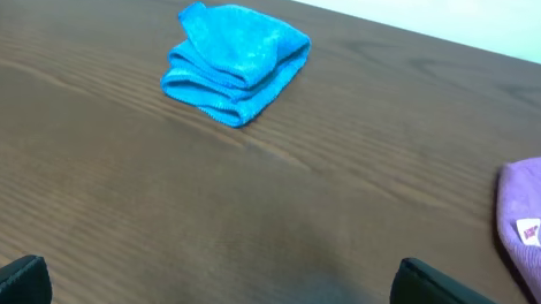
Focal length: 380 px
The approach depth from the fingertips to the tag is about 0.162m.
Aligning the TCP with the tag requires a shift to the right.
